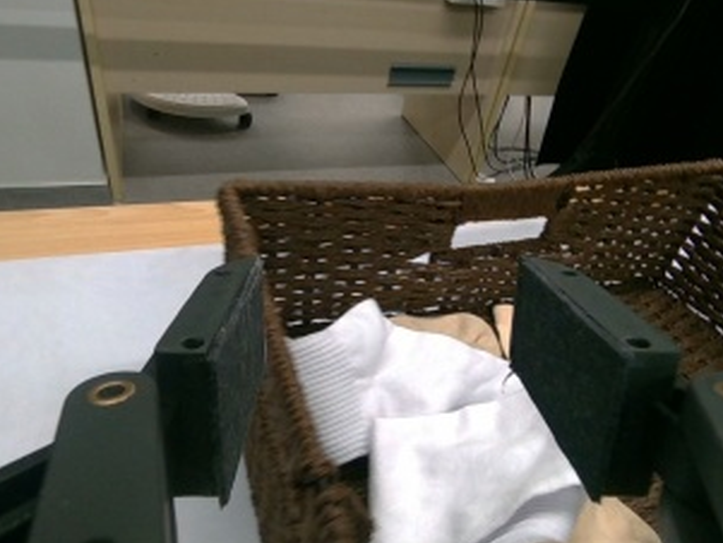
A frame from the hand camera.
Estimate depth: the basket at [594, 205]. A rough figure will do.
Approx. 0.4 m

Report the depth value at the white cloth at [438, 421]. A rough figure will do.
Approx. 0.3 m

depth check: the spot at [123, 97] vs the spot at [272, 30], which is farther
The spot at [123, 97]

